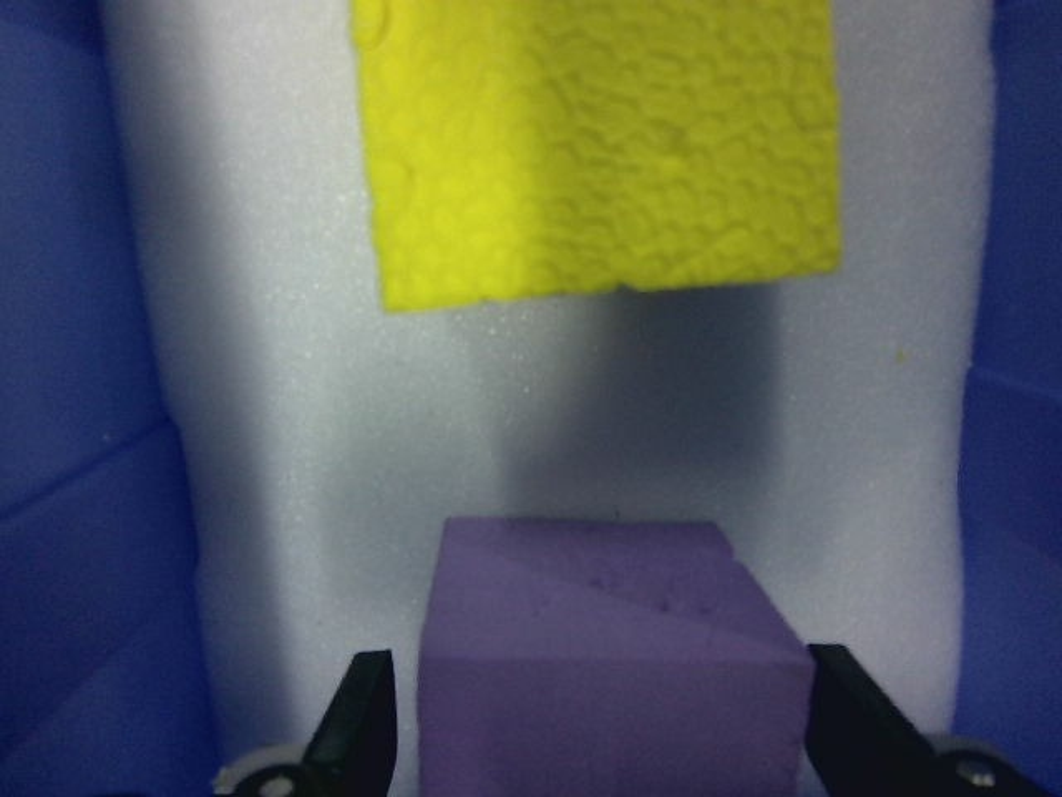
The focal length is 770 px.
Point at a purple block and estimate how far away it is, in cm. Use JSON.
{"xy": [614, 660], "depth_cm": 11.2}
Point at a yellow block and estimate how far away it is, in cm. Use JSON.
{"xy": [561, 145], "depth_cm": 9.1}
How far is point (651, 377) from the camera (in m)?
0.161
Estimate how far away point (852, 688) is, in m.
0.125
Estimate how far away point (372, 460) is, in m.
0.162
